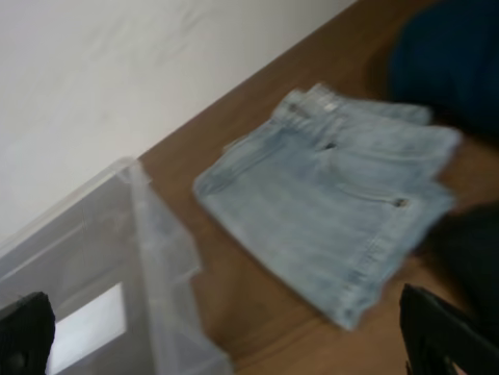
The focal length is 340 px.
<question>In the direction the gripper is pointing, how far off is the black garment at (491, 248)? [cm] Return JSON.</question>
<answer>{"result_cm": 13.4}</answer>
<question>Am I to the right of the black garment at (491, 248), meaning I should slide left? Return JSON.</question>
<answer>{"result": false}</answer>
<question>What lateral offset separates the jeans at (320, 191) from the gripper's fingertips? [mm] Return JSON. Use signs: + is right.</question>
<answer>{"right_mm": 110}</answer>
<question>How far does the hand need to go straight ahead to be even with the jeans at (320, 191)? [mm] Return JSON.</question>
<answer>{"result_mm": 245}</answer>
